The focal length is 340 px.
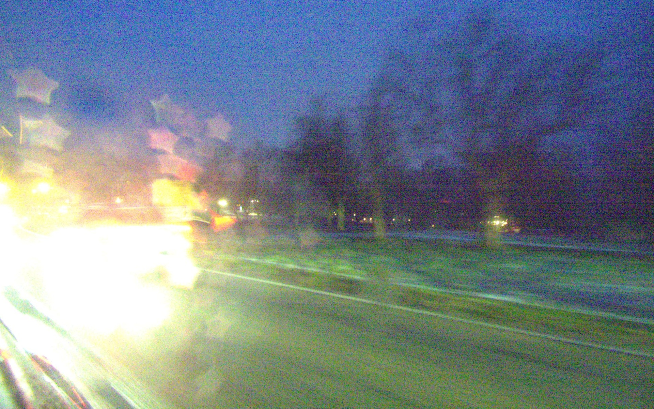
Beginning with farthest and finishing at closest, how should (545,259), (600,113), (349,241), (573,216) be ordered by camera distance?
1. (573,216)
2. (349,241)
3. (600,113)
4. (545,259)

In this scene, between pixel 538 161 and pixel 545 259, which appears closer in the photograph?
pixel 545 259

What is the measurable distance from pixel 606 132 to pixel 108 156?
91.6 ft

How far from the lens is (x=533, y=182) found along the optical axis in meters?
18.9

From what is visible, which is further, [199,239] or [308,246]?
[308,246]

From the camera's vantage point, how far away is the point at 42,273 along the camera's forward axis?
8.29 metres

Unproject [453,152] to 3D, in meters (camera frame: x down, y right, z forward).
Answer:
(-1.84, 4.86, 12.54)

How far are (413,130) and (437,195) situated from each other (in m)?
3.03

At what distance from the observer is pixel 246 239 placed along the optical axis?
17.8 metres

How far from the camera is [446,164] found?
14148 mm

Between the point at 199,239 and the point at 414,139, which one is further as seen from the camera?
the point at 414,139

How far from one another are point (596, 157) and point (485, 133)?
56.2 feet

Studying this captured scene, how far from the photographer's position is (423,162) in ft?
45.1

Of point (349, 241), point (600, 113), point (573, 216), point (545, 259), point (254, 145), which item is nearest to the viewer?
point (545, 259)

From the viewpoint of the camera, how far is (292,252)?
11.7 metres

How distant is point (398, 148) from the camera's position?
13.9 meters

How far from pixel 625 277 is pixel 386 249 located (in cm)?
731

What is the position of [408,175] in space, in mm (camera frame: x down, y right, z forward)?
(-1086, 3433, 13395)

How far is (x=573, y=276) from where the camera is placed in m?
7.10

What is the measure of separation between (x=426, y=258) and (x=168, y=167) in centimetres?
4680

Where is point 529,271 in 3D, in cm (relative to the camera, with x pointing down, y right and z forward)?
(152, 478, 784)

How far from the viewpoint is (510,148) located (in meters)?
13.1

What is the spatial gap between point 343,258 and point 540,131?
370 inches
